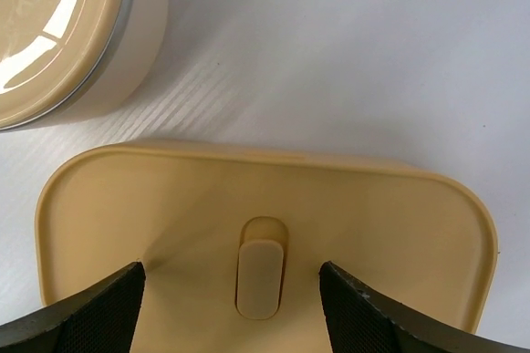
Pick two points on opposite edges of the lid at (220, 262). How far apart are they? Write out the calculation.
Physical size ≈ 18.5 cm
Edges: (37, 246), (488, 286)
Size in pixels = √((488 − 37)² + (286 − 246)²) = 453 px
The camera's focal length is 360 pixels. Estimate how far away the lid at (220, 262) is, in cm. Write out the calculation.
Distance from the camera = focal length × physical size ÷ size in pixels = 360 × 18.5 ÷ 453 = 14.7 cm
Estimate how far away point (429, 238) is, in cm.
14.1
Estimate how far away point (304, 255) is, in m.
0.14
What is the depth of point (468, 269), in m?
0.14
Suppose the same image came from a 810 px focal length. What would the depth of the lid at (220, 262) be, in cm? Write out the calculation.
Distance from the camera = focal length × physical size ÷ size in pixels = 810 × 18.5 ÷ 453 = 33.1 cm
